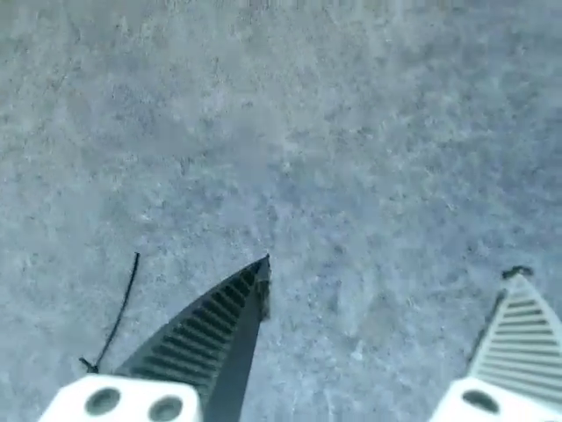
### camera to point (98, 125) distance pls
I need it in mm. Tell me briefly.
Depth: 230 mm.

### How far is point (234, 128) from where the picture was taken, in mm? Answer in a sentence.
The camera is 205 mm from point (234, 128).

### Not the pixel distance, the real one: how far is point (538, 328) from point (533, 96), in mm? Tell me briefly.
Looks like 117 mm.

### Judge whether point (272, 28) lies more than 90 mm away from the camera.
Yes

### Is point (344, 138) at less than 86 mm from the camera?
No

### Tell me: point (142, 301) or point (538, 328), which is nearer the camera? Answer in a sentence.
That would be point (538, 328).

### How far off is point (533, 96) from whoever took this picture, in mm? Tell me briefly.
165 mm, roughly.

